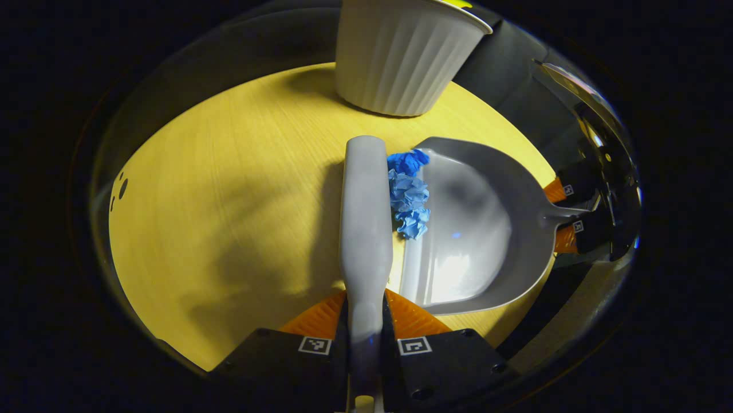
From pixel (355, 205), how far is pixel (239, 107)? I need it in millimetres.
342 millimetres

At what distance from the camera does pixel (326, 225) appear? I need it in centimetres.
18.6 centimetres

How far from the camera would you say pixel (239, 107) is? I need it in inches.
9.4 inches

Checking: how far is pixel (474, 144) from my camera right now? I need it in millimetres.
201 millimetres

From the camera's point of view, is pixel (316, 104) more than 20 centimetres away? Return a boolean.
true

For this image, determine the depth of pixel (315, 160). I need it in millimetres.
214 millimetres

